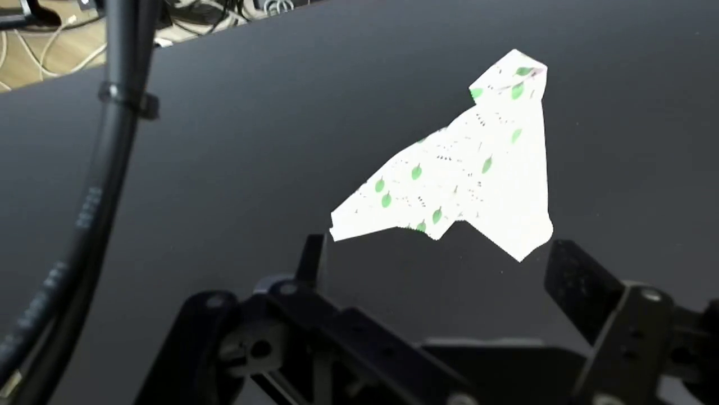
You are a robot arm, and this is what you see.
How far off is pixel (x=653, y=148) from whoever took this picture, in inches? ~18.1 inches
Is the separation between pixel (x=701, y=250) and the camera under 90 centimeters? yes
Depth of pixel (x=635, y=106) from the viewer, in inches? ~17.5 inches
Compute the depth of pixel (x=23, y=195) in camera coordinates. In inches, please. ~20.9 inches
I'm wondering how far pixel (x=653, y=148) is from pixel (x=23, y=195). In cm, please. ~76.5 centimeters
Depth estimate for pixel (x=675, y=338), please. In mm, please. ~111 millimeters
